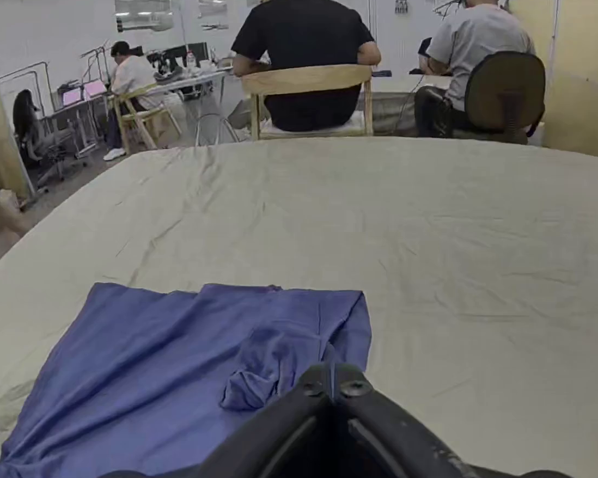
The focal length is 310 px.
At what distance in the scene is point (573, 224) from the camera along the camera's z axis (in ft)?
1.466

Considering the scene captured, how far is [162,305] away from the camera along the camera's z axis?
1.410ft

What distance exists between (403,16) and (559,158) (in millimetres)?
5828

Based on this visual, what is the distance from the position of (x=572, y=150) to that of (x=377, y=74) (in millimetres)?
1792

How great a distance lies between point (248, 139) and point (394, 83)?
3.673ft

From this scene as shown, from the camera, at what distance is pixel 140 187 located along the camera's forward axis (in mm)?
827

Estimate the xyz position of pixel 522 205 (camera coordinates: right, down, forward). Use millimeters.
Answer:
(459, -69, 523)

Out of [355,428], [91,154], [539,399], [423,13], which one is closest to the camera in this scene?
[355,428]

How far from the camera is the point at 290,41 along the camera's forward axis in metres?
1.007

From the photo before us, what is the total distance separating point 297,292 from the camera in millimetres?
394

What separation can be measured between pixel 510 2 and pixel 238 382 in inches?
136.69

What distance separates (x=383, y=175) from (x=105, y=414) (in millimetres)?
692

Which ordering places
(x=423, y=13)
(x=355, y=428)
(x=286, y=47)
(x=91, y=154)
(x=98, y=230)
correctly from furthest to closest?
(x=423, y=13) > (x=91, y=154) > (x=286, y=47) > (x=98, y=230) > (x=355, y=428)

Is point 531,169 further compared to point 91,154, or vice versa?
point 91,154

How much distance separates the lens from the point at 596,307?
29.0 centimetres

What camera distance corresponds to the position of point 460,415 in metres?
0.244

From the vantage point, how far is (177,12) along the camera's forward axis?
588.0 cm

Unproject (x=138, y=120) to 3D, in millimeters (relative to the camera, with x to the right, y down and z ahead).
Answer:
(-1686, -1191, 2788)

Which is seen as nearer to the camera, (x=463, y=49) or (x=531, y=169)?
(x=531, y=169)

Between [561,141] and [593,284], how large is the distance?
190.5 centimetres

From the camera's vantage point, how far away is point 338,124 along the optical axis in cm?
125.4

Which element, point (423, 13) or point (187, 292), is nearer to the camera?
point (187, 292)

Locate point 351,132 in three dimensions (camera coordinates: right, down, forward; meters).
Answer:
(0.212, -0.451, 1.235)
